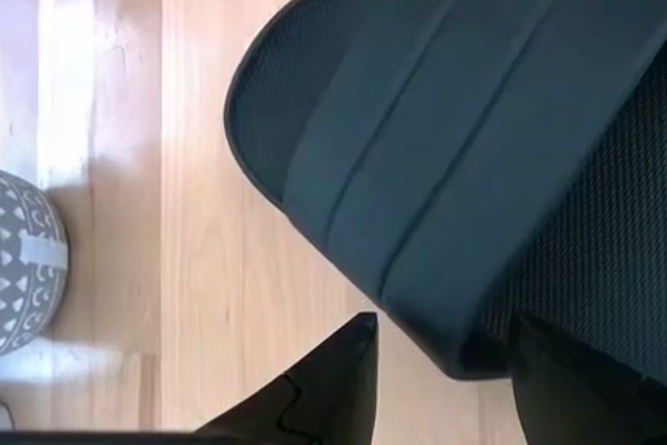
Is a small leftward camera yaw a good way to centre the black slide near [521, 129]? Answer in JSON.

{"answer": "no"}

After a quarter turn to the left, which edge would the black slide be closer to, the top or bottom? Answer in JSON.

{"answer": "top"}

